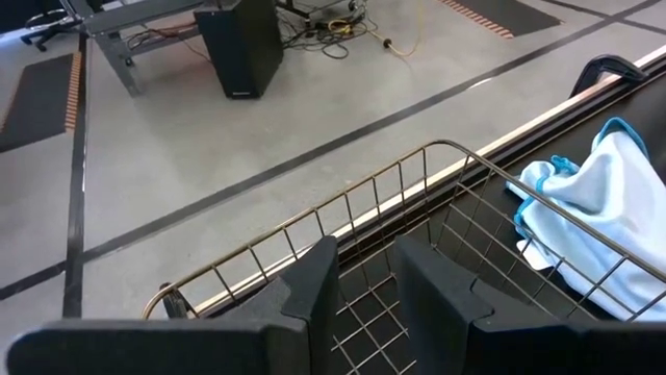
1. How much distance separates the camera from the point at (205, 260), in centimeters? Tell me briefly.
The camera is 138 centimeters from the point at (205, 260).
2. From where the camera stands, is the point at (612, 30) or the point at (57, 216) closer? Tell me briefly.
The nearer one is the point at (57, 216).
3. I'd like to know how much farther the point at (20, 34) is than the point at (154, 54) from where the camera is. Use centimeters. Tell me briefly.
Just about 51 centimeters.
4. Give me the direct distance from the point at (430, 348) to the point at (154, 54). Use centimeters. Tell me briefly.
The distance is about 338 centimeters.
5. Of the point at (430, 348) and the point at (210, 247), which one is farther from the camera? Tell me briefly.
That would be the point at (210, 247).
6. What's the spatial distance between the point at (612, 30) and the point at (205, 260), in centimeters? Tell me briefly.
About 303 centimeters, straight-line.
